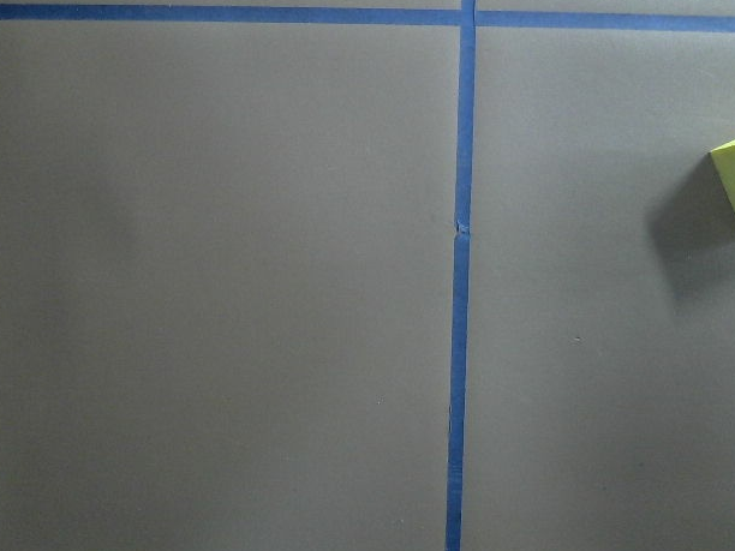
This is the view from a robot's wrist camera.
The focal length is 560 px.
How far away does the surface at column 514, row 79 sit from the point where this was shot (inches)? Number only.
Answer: 14.0
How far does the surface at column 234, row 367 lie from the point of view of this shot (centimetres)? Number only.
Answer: 36.3
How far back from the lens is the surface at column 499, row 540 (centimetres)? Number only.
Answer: 36.8
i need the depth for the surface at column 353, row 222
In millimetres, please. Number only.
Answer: 359
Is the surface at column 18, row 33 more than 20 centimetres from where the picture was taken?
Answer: Yes
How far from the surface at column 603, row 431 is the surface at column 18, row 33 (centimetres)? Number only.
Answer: 45.5
